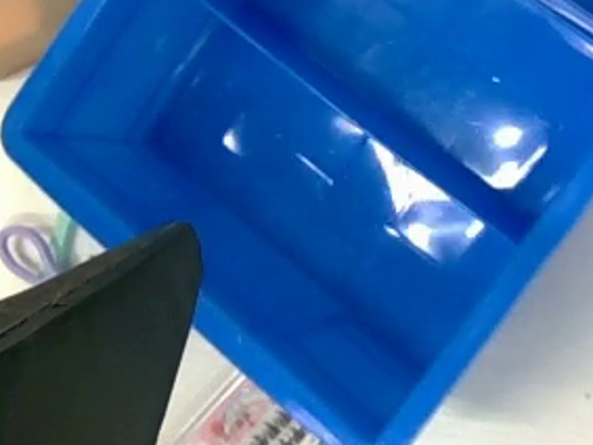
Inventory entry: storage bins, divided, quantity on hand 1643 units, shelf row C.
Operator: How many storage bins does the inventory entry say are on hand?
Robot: 1643 units
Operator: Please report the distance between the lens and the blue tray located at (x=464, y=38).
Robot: 0.346 meters
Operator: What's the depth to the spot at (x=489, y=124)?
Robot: 0.343 meters
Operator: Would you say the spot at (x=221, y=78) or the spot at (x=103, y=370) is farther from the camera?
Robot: the spot at (x=221, y=78)
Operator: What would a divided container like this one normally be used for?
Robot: It is normally used for holding and sorting small items.
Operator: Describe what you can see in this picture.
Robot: An empty blue container with a divider sits at an angle on a pale surface, with bright reflections on its shiny inside. A dark, angular piece, probably part of the gripper, juts in at the lower left. Purple and green loops lie at the left, and something clear with red and dark bits is at the bottom edge.
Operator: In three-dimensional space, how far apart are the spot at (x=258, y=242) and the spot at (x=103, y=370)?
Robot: 0.259 meters
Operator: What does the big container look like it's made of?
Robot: It looks like smooth, shiny plastic.
